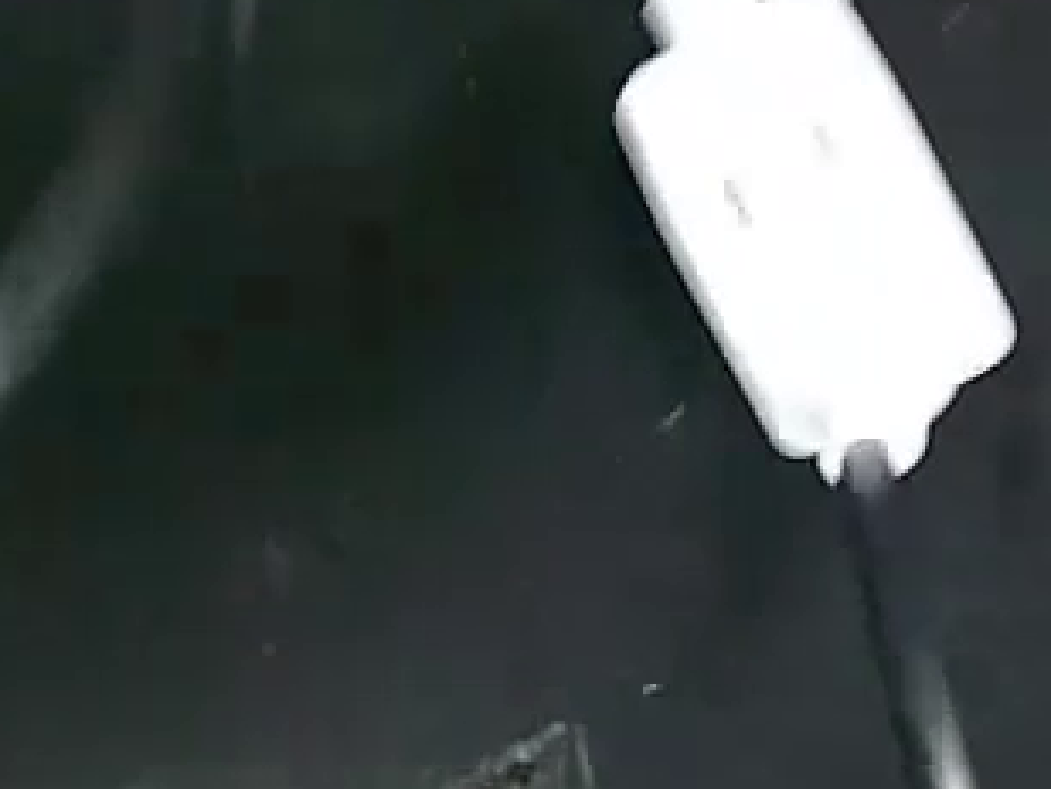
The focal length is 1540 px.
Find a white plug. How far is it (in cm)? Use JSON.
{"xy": [811, 219], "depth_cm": 17.7}
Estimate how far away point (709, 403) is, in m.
0.20
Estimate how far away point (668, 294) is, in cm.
19.7
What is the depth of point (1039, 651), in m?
0.21
